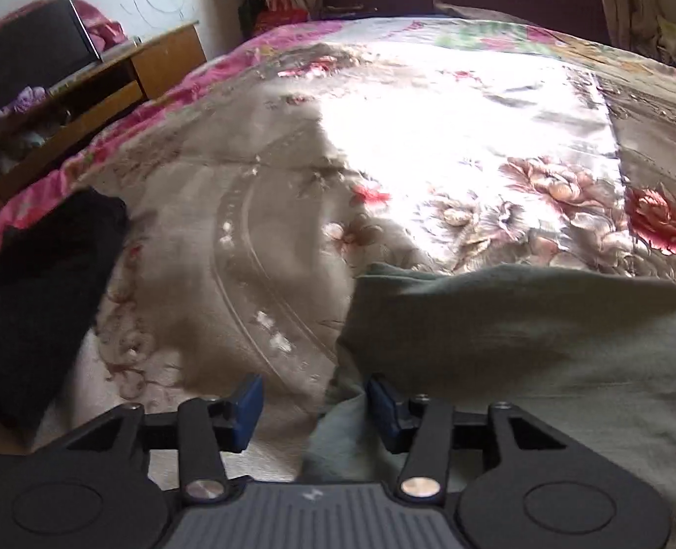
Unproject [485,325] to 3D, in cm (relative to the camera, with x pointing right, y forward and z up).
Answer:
(5.7, 13.2, -1.9)

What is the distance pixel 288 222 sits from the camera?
10.83 inches

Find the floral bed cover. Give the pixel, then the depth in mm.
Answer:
(416, 127), 365 mm

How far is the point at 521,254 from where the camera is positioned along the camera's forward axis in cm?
22.3

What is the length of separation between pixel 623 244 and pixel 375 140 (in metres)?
0.249

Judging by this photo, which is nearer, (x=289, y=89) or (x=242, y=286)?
(x=242, y=286)

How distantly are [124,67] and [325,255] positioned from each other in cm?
134.2

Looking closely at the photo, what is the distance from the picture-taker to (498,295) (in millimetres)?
133

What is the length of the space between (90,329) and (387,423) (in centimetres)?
26.4

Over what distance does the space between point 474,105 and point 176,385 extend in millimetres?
439

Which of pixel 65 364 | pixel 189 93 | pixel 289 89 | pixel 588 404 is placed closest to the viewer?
pixel 588 404

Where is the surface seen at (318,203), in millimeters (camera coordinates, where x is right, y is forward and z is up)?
(-15, 283, 56)

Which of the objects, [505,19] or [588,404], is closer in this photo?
[588,404]

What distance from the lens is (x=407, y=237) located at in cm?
24.2

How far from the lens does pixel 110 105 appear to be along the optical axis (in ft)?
3.261

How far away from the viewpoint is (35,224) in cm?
29.6

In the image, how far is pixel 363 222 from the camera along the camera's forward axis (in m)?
0.258

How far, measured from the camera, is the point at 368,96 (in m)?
0.440
